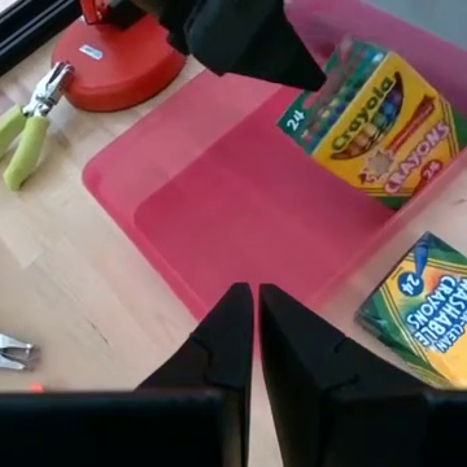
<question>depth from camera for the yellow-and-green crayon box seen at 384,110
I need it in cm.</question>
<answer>25.8 centimetres</answer>
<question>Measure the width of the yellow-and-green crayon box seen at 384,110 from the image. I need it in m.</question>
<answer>0.096 metres</answer>
